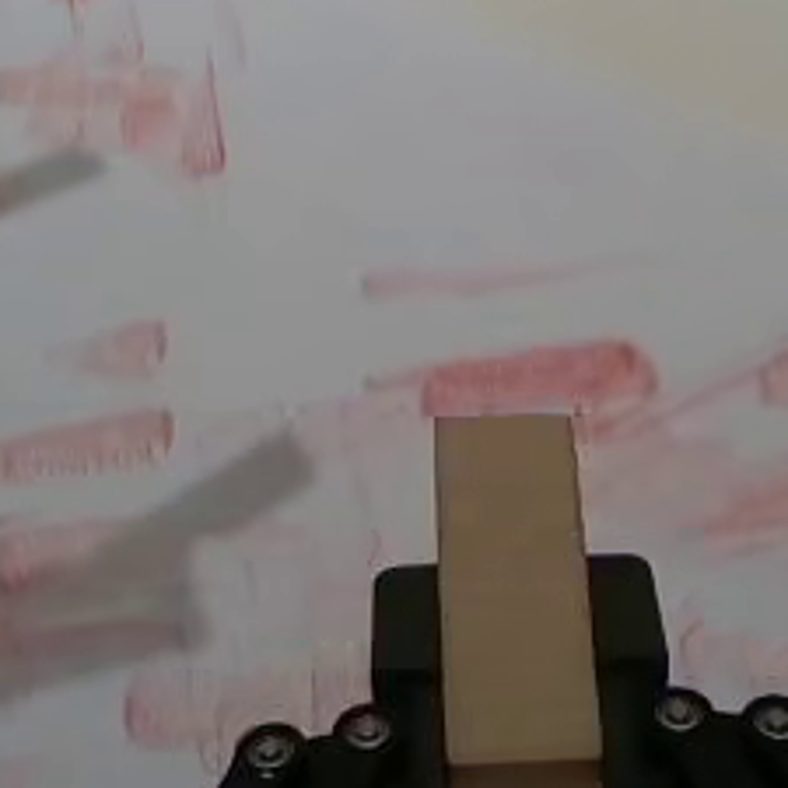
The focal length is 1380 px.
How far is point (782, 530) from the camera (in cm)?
22.8
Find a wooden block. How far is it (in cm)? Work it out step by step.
Position in the image: (506, 485)
Opposite edges: (441, 632), (591, 625)
Apparent size = √((591 − 441)² + (632 − 625)²) = 150 px
Physical size ≈ 1.8 cm
Distance = focal length × physical size ÷ apparent size = 1380 × 1.8 ÷ 150 = 16.6 cm
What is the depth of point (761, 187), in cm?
27.4
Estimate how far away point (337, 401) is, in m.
0.25
